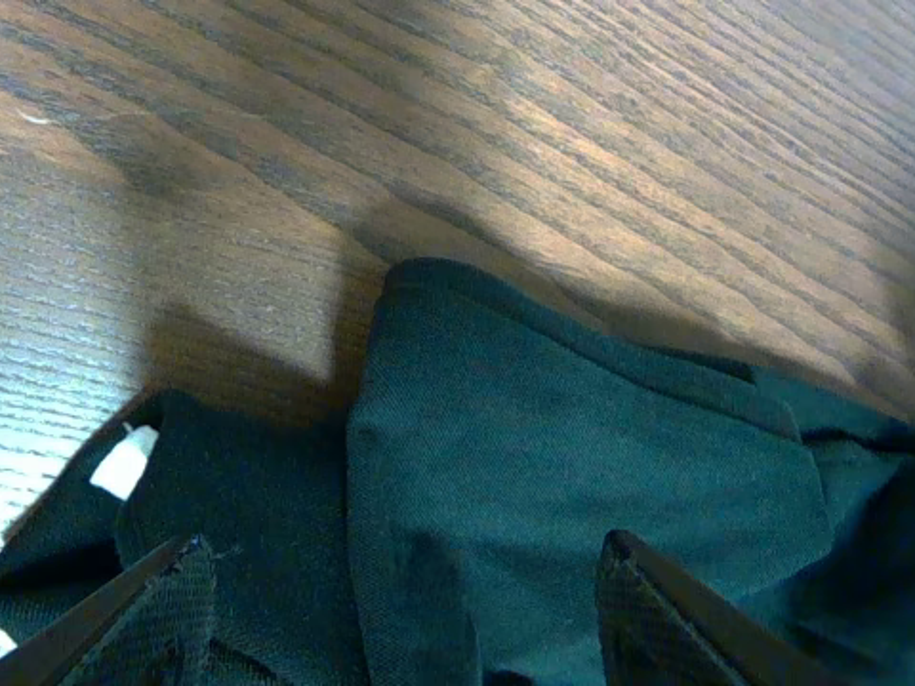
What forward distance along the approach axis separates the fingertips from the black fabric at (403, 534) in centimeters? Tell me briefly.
5.4cm in the pointing direction.
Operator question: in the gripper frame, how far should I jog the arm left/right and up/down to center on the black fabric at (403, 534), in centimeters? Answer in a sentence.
Move 0.3cm to the right and 4.5cm down.
